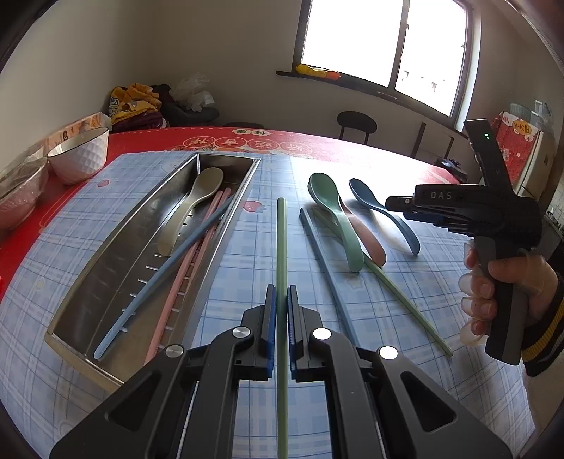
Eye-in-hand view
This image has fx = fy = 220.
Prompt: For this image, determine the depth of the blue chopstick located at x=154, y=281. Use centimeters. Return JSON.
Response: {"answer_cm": 15.1}

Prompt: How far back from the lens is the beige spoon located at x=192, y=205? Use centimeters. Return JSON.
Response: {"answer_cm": 21.7}

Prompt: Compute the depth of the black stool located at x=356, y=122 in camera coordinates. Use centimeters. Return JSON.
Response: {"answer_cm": 109.2}

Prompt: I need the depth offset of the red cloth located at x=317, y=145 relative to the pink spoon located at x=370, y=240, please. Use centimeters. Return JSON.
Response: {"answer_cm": 28.2}

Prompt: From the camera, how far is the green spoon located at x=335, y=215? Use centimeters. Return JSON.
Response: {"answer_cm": 22.6}

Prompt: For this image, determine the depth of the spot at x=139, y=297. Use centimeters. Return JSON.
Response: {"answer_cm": 13.6}

